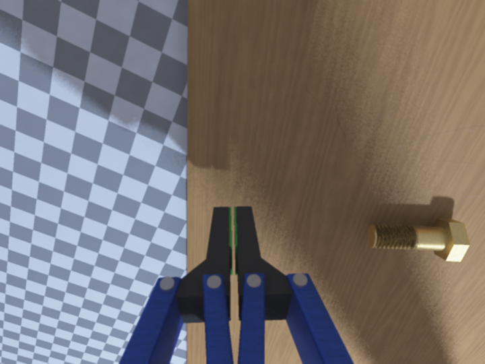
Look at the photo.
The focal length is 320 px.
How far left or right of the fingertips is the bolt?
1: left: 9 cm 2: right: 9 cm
2
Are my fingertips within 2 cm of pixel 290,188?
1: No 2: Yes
1
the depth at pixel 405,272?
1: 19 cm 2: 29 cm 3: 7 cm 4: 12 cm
1
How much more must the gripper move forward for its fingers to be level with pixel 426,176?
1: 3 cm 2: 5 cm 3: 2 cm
3
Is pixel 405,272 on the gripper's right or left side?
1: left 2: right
2
